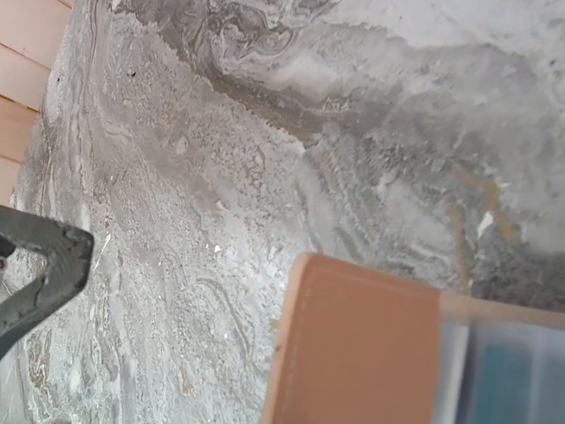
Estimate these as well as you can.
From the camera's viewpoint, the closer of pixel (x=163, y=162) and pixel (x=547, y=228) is pixel (x=547, y=228).
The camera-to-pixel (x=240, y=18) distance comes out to 9.5 inches.
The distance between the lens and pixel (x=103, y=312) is 10.2 inches.
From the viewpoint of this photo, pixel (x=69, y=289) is 3.3 inches away.
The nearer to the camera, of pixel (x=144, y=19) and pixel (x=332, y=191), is pixel (x=332, y=191).
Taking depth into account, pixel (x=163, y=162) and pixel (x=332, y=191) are 4.6 inches apart.
